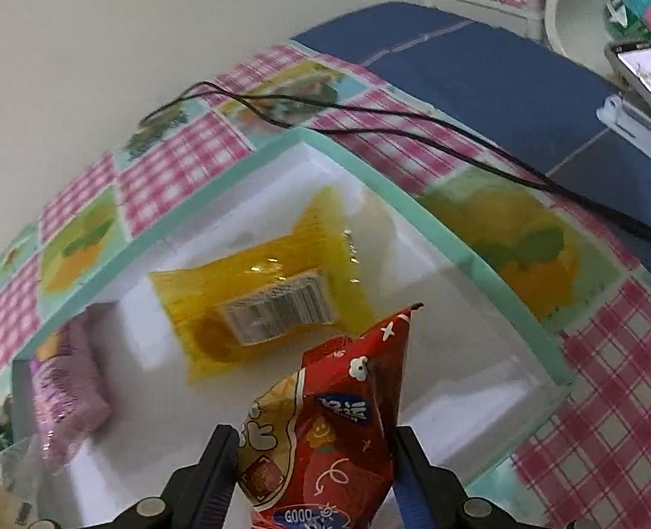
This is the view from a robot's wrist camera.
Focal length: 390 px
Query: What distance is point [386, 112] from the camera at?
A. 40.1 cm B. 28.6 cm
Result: B
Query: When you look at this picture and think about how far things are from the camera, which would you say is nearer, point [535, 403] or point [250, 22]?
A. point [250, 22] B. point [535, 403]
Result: B
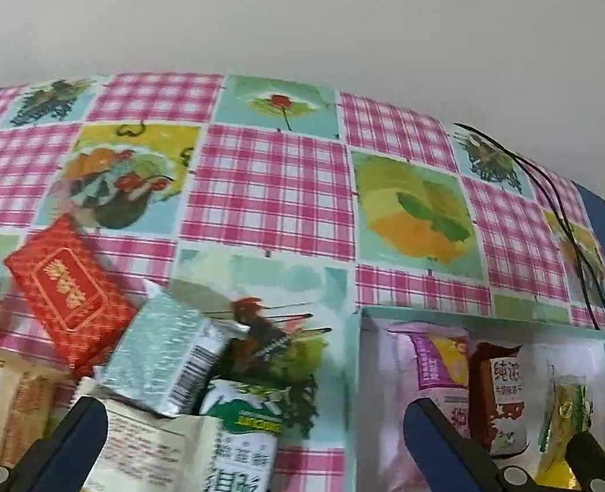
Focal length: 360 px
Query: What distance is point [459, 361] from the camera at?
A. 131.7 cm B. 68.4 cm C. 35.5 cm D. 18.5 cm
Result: D
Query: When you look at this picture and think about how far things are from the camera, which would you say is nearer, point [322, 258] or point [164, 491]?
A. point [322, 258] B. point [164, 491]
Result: B
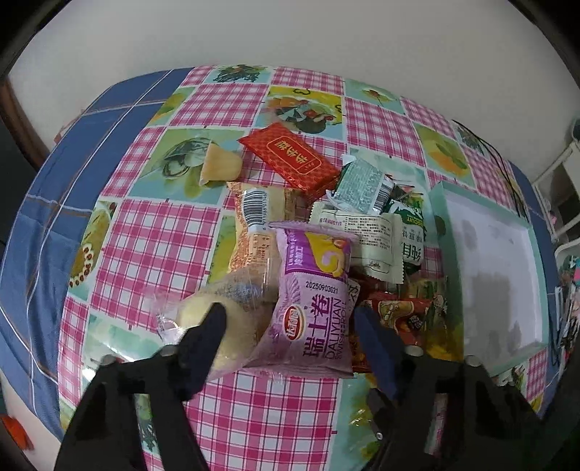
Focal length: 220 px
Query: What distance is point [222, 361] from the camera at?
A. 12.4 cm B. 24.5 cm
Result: A
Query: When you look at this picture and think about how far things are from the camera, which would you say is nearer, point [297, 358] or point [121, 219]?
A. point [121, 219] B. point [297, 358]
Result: B
